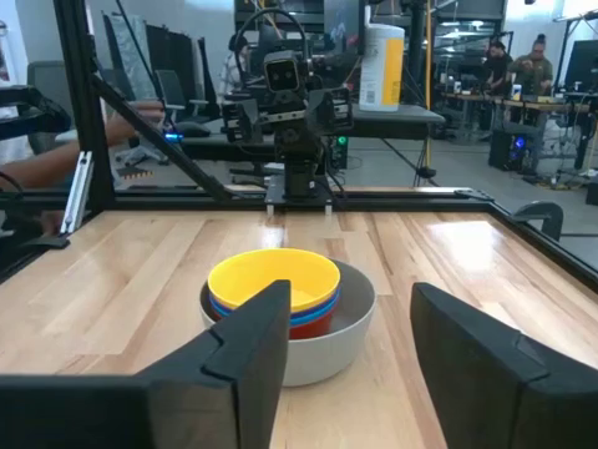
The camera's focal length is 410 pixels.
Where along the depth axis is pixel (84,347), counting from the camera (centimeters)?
39.0

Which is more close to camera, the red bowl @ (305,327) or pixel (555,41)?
red bowl @ (305,327)

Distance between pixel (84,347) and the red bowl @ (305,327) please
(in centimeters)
22.3

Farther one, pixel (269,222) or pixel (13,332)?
pixel (269,222)

